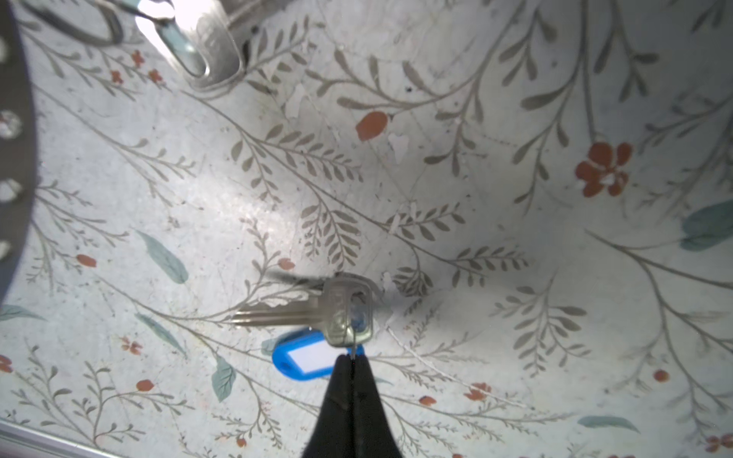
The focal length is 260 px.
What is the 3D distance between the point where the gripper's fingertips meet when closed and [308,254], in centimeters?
4.3

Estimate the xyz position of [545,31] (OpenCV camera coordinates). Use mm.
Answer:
(56, -52, 74)

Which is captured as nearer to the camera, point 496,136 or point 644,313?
point 496,136

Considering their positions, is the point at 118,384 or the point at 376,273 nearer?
the point at 376,273

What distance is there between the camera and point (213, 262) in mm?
107

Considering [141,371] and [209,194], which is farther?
[141,371]

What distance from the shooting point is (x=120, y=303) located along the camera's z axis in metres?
0.117

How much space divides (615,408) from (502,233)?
11.3 centimetres

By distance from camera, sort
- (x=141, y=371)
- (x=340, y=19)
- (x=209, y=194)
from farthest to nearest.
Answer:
(x=141, y=371), (x=209, y=194), (x=340, y=19)

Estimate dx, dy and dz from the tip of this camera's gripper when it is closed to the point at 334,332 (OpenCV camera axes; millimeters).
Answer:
(-6, -11, 5)

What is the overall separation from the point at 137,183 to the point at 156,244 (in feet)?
0.078

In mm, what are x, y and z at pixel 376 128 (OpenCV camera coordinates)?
(8, -30, 86)

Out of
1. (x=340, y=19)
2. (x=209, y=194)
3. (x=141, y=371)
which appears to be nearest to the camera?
(x=340, y=19)

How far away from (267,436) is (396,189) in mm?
150

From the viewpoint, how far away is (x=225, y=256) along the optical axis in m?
0.106

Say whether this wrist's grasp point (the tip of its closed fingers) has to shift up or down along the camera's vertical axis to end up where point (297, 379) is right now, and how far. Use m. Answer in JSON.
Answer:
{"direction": "down", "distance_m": 0.021}

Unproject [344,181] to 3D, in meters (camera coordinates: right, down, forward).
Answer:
(-0.003, -0.014, 0.092)

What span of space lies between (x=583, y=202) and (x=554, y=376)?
0.080m

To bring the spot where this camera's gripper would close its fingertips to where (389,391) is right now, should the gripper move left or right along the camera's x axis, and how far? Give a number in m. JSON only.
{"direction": "right", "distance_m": 0.019}

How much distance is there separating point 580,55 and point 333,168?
0.265 feet

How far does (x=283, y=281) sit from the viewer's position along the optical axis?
4.27 inches

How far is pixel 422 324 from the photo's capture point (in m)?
0.113

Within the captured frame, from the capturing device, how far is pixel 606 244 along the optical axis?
0.315 ft

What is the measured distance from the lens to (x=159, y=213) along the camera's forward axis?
0.100 m

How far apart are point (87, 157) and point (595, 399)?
9.39 inches

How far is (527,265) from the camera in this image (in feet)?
0.330

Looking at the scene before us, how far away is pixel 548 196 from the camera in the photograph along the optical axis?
9.1 cm
